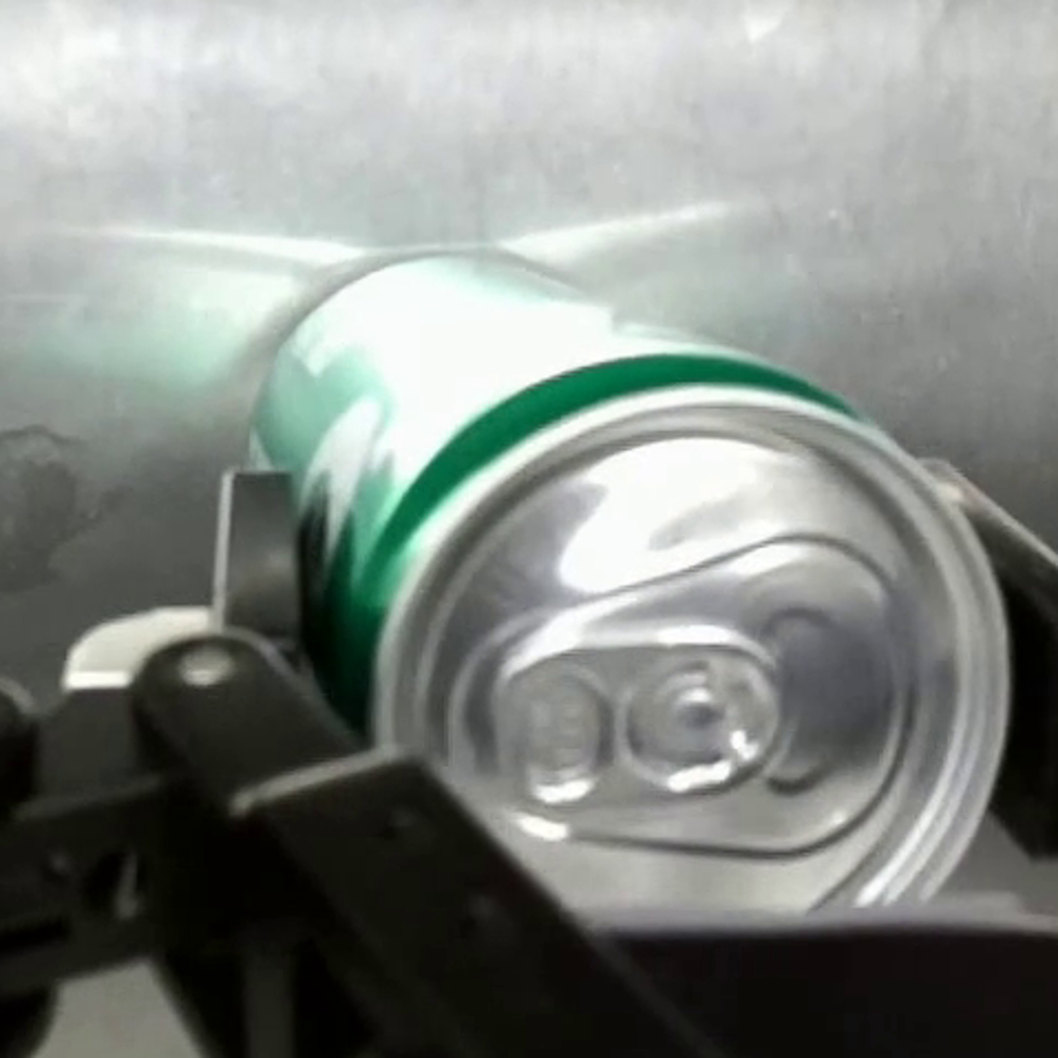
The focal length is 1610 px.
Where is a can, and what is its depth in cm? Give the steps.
Location: (657, 608)
Endpoints: (292, 479), (995, 763)
Size in pixels = sqrt((995 - 292)^2 + (763 - 479)^2) = 758 px
True size ≈ 7.2 cm
Depth = focal length * true size / size in pixels = 1610 * 7.2 / 758 = 15.3 cm
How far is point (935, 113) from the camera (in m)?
0.232
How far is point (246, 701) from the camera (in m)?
0.117
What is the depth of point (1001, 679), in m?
0.139
